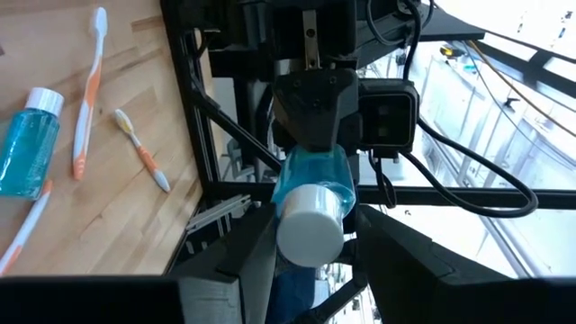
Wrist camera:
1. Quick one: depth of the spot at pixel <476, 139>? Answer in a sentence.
The spot at pixel <476, 139> lies at roughly 3.25 m from the camera.
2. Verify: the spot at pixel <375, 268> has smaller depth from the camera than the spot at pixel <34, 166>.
yes
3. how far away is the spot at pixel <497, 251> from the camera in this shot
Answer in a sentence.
The spot at pixel <497, 251> lies at roughly 2.71 m from the camera.
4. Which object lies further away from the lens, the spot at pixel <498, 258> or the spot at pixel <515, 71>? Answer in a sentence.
Of the spot at pixel <498, 258> and the spot at pixel <515, 71>, the one with the larger depth is the spot at pixel <498, 258>.
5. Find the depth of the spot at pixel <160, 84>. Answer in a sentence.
The distance between the lens and the spot at pixel <160, 84> is 0.46 m.
